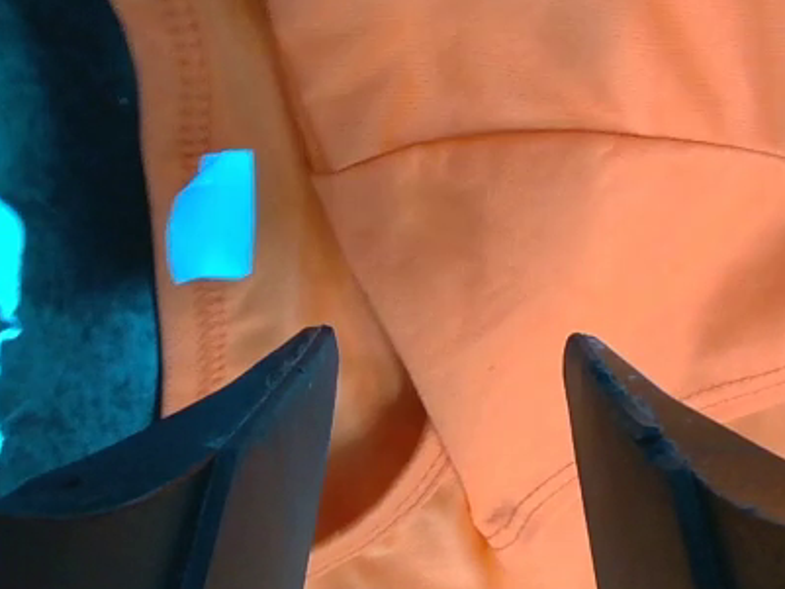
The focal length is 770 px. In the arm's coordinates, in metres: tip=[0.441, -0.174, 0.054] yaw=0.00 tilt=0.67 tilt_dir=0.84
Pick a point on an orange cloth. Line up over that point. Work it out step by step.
Orange cloth: pixel (641, 61)
Where the gripper would land: (401, 301)
Error right in the picture ≈ 0.061 m
Error up in the picture ≈ 0.048 m
Picture right, in the arm's axes = (cos(yaw), sin(yaw)) = (cos(0.00), sin(0.00)) = (1.000, 0.000)
Picture up, in the arm's axes = (-sin(yaw), cos(yaw)) = (0.000, 1.000)
Move = error right × picture right + error up × picture up = 0.061 × (1.000, 0.000) + 0.048 × (0.000, 1.000) = (0.061, 0.048) m
Target = tip + move = (0.441, -0.174) + (0.061, 0.048) = (0.502, -0.126) m
Length of the move = √(0.061² + 0.048²) = 0.078 m
Already lined up (within 0.02 m)? 0.078 ≥ 0.02, so no
